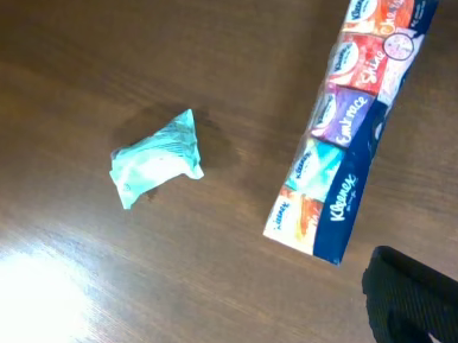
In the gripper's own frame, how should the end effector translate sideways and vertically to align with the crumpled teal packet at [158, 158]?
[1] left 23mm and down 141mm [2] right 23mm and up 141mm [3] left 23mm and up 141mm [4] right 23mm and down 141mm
1

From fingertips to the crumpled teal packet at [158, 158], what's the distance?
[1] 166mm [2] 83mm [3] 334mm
3

